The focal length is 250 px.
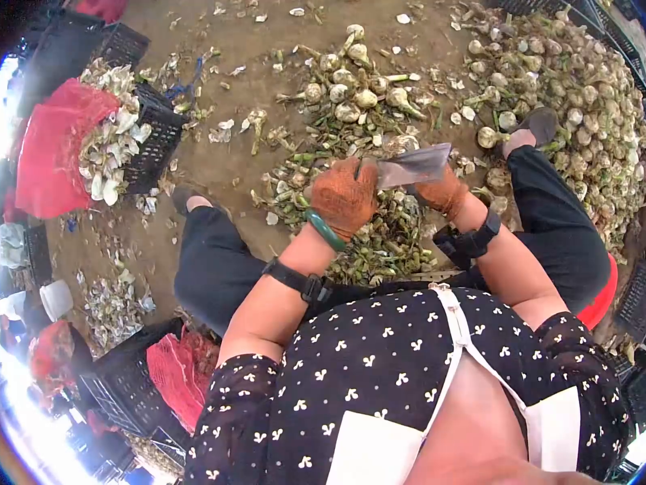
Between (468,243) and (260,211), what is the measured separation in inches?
20.21

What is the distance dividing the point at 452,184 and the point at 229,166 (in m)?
0.58

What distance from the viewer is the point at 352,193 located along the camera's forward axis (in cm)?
28.8

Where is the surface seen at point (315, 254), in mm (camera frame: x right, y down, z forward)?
(-10, 16, 323)

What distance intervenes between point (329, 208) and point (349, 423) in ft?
0.80

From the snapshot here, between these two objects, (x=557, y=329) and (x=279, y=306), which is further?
(x=279, y=306)

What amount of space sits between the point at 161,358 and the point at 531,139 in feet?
3.25

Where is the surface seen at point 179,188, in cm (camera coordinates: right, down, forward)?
(-46.3, -17.0, 68.7)

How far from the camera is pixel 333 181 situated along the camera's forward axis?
298 mm

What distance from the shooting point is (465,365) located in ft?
0.48

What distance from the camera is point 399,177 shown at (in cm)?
26.9

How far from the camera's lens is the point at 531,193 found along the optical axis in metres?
0.35

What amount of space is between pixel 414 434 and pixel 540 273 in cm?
26.1

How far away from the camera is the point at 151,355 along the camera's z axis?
40.9cm

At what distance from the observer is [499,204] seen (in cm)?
50.5

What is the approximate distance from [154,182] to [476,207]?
88.8cm

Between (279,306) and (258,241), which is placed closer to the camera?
(279,306)

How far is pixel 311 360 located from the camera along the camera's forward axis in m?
0.18

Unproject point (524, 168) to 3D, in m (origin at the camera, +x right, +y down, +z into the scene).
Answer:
(0.412, -0.153, 0.370)

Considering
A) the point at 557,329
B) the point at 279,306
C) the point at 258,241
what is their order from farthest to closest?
1. the point at 258,241
2. the point at 279,306
3. the point at 557,329

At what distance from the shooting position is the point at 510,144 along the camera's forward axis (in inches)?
16.63

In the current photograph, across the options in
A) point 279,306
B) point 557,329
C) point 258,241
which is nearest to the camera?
point 557,329
